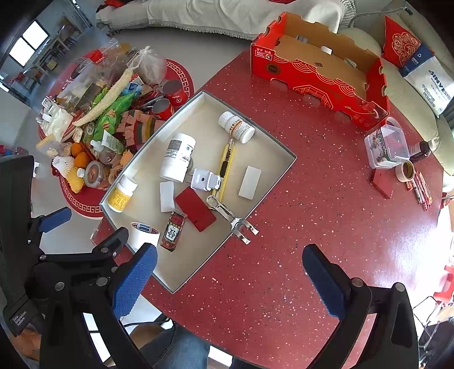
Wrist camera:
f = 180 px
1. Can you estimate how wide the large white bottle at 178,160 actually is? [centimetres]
4.0cm
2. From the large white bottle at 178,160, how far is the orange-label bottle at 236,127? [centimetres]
10.5cm
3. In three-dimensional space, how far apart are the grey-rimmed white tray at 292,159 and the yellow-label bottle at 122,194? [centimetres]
28.6cm
